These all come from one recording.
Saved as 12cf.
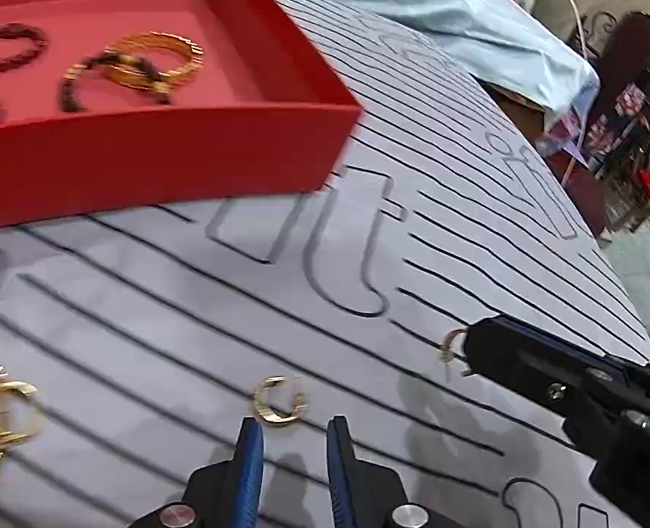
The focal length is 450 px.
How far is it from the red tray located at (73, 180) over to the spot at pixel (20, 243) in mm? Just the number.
32
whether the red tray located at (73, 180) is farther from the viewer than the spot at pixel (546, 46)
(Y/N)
N
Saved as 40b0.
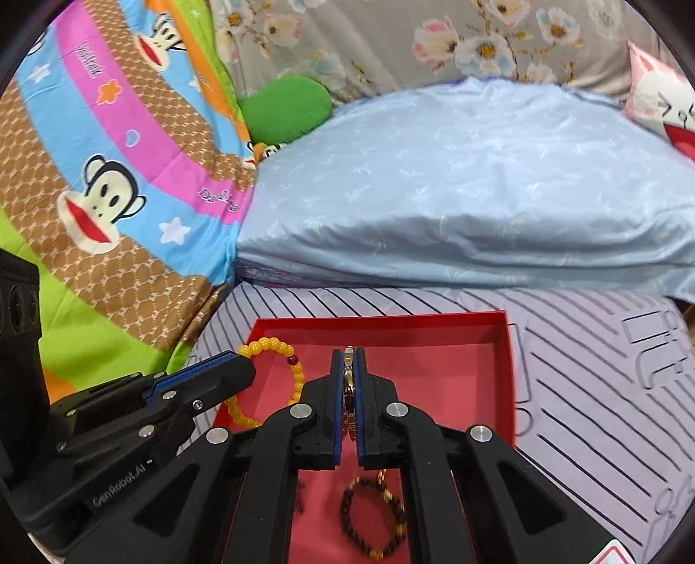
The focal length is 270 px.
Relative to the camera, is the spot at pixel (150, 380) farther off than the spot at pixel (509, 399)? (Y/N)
N
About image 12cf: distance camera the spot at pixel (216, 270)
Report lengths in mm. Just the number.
169
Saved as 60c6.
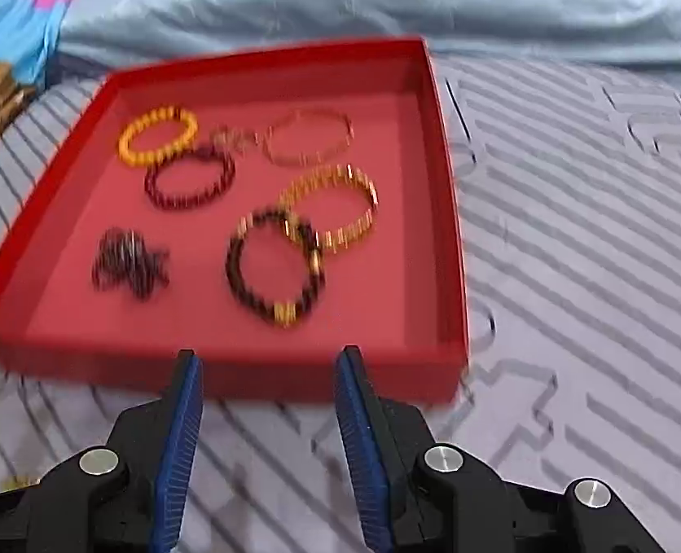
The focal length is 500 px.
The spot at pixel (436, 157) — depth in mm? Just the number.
268
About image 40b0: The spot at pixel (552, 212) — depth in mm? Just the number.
242
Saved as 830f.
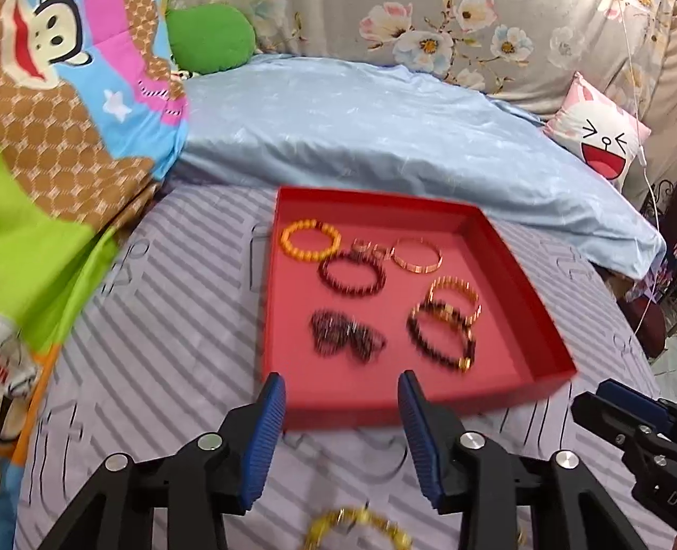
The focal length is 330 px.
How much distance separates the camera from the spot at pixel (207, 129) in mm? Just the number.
460
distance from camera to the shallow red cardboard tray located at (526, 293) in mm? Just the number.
279
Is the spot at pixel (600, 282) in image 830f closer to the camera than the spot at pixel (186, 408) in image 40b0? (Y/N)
N
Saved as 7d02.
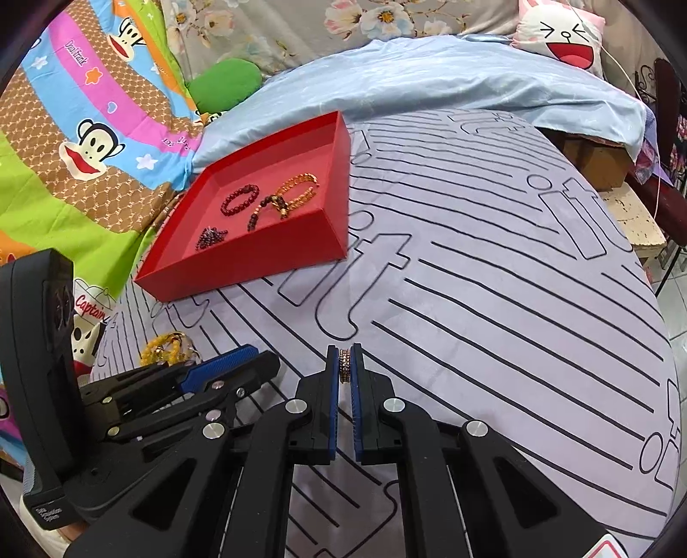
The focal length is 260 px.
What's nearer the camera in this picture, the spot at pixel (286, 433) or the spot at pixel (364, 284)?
spot at pixel (286, 433)
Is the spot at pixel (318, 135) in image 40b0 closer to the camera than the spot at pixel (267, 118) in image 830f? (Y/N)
N
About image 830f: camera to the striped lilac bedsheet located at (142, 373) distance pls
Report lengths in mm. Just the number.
211
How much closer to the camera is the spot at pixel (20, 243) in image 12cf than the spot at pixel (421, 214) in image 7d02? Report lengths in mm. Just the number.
62
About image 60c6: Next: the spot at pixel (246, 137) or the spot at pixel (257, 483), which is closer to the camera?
spot at pixel (257, 483)
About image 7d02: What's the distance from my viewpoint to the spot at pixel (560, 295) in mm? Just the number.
128
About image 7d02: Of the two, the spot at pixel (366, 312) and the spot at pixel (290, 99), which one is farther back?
spot at pixel (290, 99)
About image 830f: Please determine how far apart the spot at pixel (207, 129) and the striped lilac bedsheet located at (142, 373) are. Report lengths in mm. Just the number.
401
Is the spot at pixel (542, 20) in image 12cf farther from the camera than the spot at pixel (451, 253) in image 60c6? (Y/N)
Y
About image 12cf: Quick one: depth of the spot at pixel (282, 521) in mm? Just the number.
125
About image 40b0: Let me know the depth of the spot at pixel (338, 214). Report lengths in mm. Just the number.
371
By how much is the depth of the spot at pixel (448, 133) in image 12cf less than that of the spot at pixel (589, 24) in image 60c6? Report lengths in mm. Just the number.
94
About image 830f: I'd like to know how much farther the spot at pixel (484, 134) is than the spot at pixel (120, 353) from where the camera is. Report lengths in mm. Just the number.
476
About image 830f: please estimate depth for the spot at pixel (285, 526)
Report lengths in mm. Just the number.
155
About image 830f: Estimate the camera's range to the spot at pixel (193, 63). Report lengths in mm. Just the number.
753
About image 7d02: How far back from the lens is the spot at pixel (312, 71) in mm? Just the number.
771
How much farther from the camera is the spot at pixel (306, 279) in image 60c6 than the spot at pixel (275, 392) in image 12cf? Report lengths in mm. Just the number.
109
